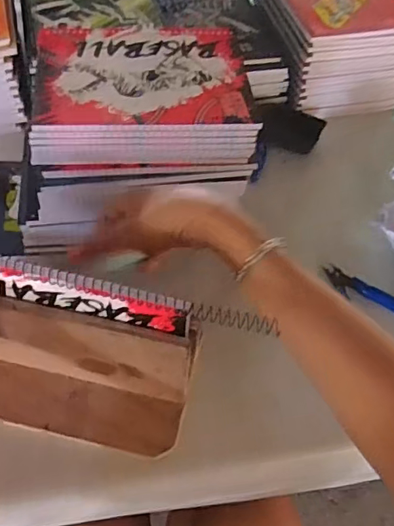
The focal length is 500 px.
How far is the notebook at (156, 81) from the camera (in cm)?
47.1
